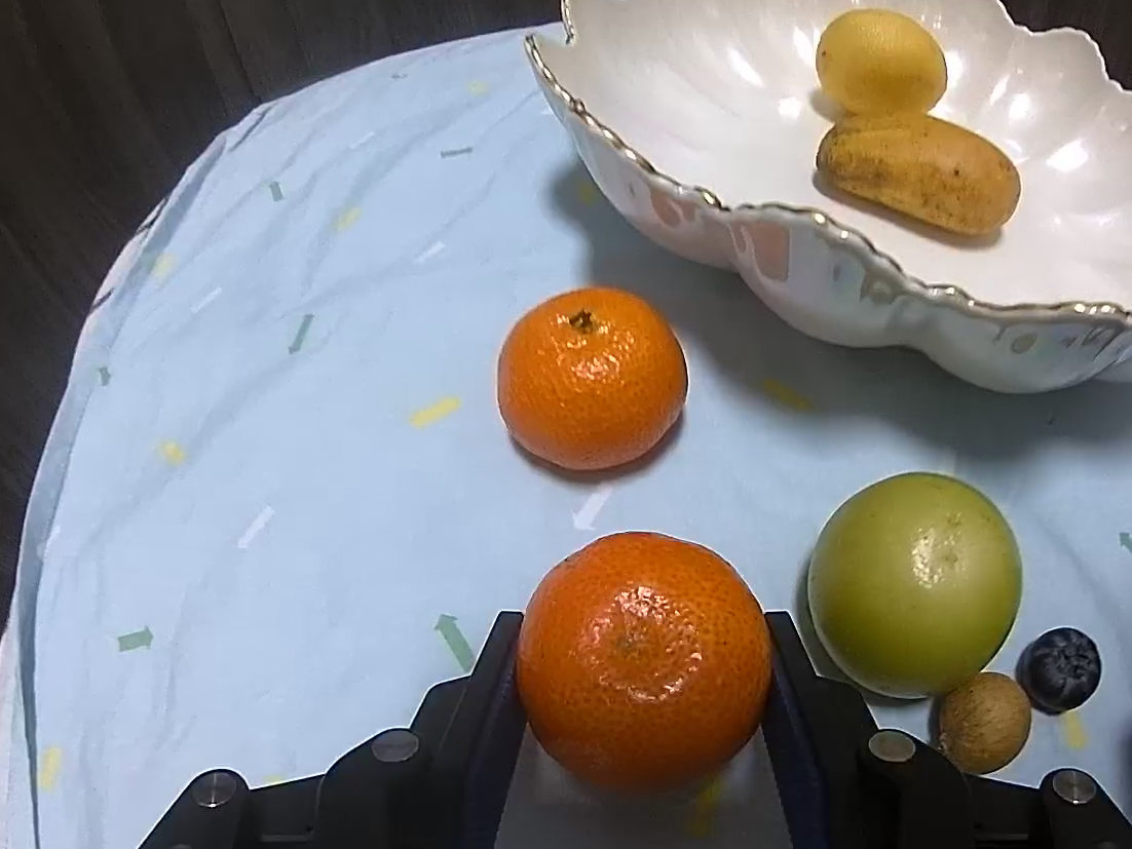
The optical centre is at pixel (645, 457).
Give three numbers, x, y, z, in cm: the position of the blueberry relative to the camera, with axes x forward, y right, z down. [12.2, 10.0, 4.9]
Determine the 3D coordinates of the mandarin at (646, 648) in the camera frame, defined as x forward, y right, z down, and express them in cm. [9.2, 0.1, 2.7]
